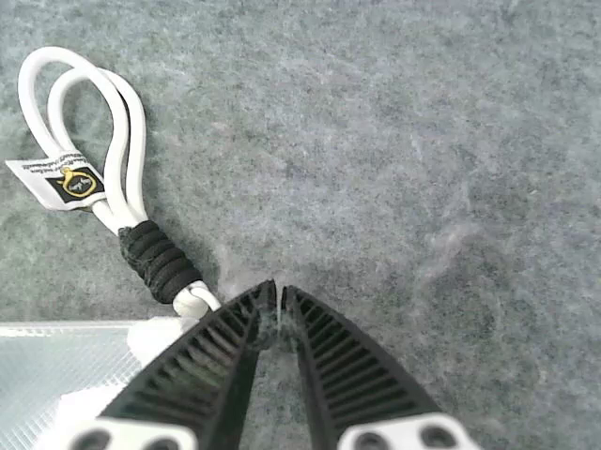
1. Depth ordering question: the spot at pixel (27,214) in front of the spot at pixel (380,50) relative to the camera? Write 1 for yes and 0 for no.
1
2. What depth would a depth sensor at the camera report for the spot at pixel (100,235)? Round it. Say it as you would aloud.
seventeen centimetres
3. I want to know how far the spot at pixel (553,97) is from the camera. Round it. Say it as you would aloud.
nineteen centimetres
